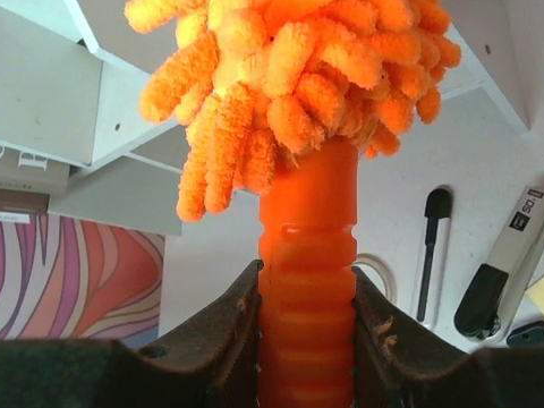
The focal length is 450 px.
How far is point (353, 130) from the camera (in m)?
0.100
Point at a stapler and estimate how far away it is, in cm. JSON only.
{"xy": [494, 292], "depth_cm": 37.8}
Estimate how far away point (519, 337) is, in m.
0.391
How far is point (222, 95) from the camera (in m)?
0.100
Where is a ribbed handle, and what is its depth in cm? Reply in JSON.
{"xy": [308, 249], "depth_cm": 10.4}
